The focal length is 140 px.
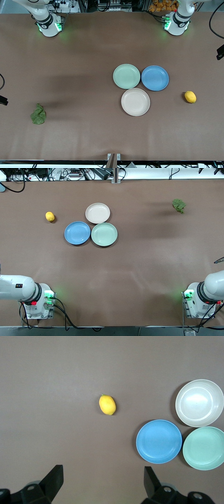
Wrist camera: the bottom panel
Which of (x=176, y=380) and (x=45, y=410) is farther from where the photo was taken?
(x=45, y=410)

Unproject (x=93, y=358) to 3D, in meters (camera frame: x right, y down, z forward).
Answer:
(-0.079, -0.259, 0.584)

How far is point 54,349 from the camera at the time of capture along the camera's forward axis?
58.6 centimetres

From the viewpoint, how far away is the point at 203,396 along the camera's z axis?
1.906 feet

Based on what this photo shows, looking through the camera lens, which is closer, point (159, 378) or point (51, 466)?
point (159, 378)

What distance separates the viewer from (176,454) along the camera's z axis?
604 millimetres

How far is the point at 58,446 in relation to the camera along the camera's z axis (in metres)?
0.643

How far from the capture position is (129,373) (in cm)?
58.6

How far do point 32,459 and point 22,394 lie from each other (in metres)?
0.305

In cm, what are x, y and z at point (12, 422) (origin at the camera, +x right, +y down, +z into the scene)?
(-46.5, 1.2, 63.7)

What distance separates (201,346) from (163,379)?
19.7cm

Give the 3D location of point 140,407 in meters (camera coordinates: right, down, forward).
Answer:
(0.124, -0.056, 0.603)

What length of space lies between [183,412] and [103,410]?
346mm

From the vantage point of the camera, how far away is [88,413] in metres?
0.617

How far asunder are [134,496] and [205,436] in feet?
1.403

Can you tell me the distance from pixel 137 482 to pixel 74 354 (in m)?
0.643

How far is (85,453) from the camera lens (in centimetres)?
64.2

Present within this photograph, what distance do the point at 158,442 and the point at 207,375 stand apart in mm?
348

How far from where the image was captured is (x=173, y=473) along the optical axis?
2.082 ft

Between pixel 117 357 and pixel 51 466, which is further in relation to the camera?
pixel 51 466

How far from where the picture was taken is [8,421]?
0.637m
